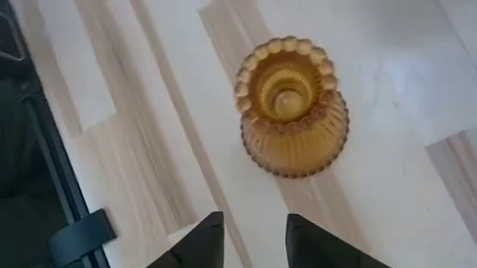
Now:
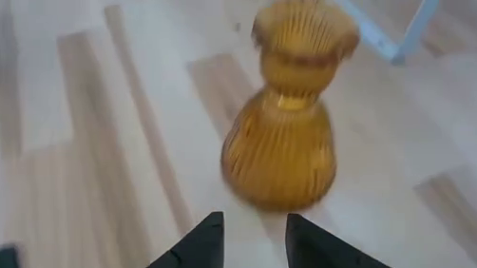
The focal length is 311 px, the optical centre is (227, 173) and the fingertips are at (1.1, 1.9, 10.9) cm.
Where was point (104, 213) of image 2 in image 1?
[157, 184]
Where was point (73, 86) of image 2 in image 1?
[102, 54]
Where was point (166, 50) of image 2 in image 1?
out of view
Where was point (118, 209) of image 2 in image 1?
[166, 181]
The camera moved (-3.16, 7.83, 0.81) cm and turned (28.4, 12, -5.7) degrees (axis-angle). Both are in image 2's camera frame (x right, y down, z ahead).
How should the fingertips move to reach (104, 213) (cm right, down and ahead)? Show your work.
Same point in image 1: (157, 184)
Lens distortion: small
Without the rotation = (157, 184) rotated by (-28.4, -12, 5.7) degrees = (55, 351)
Shift in y = 351 − 213 = 138 px
Pixels from centre = 351 − 173 = 178 px
Depth = (focal length × move down − pixels from centre × move ahead) / shift = (311 × 7.83 − 178 × 0.81) / 138 = (2435.13 − 144.18) / 138 = 2290.95 / 138 = 16.6 cm
Right of the camera = (x − centre x) × depth / focal length = (104 − 227) × 16.6 / 311 = -6.6 cm
Down from the camera = (y − centre y) × depth / focal length = (213 − 173) × 16.6 / 311 = 2.1 cm
Offset = (right, down, depth) − fingertips = (-6.6, 2.1, 16.6) − (1.1, 1.9, 10.9) = (-7.7, 0.2, 5.7) cm
Would closing now pinch that exact spot? no
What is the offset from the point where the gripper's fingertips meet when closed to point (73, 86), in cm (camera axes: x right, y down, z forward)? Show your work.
Same point in image 1: (102, 54)
Lens distortion: small
Without the rotation = (102, 54) rotated by (-28.4, -12, 5.7) degrees = (36, 195)
Shift in y = 195 − 86 = 109 px
Pixels from centre = 195 − 173 = 22 px
Depth = (focal length × move down − pixels from centre × move ahead) / shift = (311 × 7.83 − 22 × 0.81) / 109 = (2435.13 − 17.82) / 109 = 2417.31 / 109 = 22.2 cm
Right of the camera = (x − centre x) × depth / focal length = (73 − 227) × 22.2 / 311 = -11.0 cm
Down from the camera = (y − centre y) × depth / focal length = (86 − 173) × 22.2 / 311 = -6.2 cm
Offset = (right, down, depth) − fingertips = (-11.0, -6.2, 22.2) − (1.1, 1.9, 10.9) = (-12.1, -8.1, 11.3) cm
Would closing now pinch that exact spot? no
